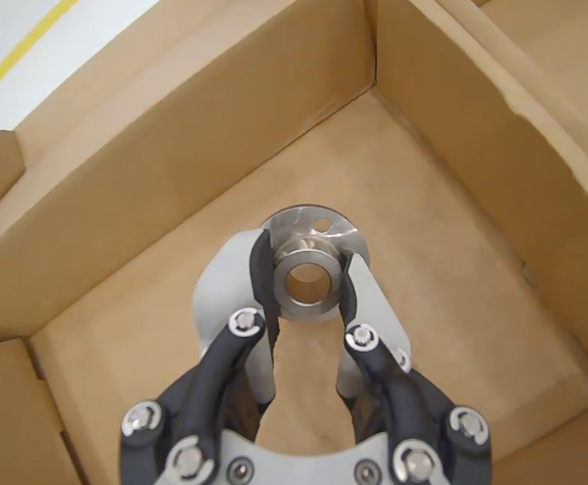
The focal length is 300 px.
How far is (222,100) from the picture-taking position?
5.88 inches

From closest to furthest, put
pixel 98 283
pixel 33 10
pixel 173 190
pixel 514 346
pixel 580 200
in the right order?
pixel 580 200 → pixel 514 346 → pixel 173 190 → pixel 98 283 → pixel 33 10

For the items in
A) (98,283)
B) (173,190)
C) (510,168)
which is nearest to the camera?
(510,168)

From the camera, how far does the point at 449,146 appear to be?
0.147m

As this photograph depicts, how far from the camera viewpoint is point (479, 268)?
148mm

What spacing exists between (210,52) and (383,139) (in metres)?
0.098

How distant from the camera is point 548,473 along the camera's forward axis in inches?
4.26

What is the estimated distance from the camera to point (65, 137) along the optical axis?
29.5 centimetres

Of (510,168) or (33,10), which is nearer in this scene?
(510,168)

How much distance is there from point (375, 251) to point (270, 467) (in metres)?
0.124

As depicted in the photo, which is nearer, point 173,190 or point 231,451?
point 231,451

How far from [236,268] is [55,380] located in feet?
0.632

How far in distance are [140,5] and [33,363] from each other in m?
1.602

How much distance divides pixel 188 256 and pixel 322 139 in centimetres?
10.9

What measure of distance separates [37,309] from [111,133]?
137 millimetres

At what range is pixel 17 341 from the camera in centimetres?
20.0

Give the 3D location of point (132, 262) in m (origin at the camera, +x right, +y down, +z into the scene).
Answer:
(-0.107, 0.013, 0.199)

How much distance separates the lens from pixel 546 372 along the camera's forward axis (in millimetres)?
133

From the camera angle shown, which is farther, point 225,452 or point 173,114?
point 173,114

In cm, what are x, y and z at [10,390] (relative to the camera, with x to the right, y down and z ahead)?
(-18.3, 9.5, 18.1)

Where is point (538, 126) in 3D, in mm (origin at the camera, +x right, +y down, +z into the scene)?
(79, -38, 94)

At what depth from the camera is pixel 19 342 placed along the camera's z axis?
20.1 cm

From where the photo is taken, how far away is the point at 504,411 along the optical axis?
13.5 centimetres
